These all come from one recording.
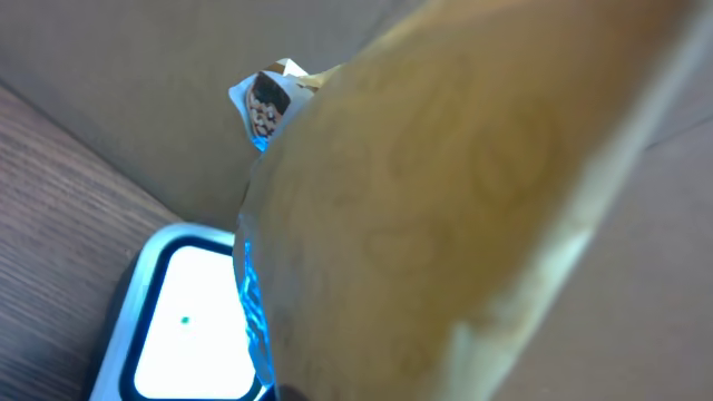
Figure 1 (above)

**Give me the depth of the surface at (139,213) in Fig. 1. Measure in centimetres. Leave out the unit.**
28.1

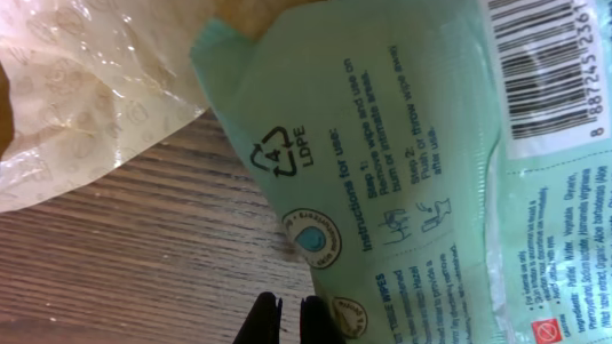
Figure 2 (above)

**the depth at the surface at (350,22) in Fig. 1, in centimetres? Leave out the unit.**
19.3

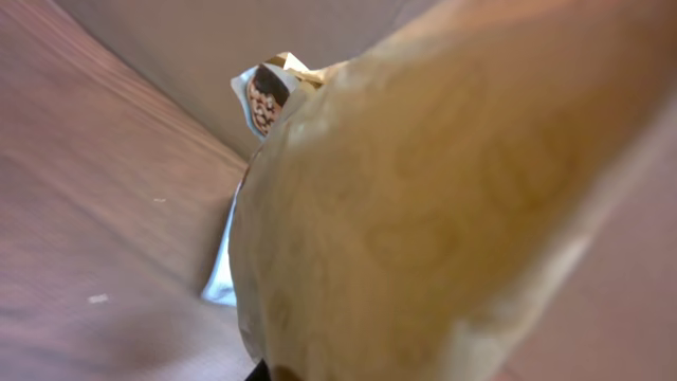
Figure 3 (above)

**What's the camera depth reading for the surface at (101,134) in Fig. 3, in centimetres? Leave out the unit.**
37.4

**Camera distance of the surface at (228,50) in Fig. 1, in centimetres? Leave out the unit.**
21.9

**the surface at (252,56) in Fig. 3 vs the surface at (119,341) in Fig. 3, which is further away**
surface at (252,56) in Fig. 3

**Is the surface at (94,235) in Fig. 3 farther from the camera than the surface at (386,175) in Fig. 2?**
yes

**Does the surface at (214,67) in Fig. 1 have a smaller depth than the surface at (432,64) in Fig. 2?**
no

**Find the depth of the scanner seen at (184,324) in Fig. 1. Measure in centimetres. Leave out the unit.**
19.0

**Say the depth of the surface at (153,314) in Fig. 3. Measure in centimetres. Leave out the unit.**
32.1

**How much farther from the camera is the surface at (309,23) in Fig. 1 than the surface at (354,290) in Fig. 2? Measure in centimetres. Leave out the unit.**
12.1

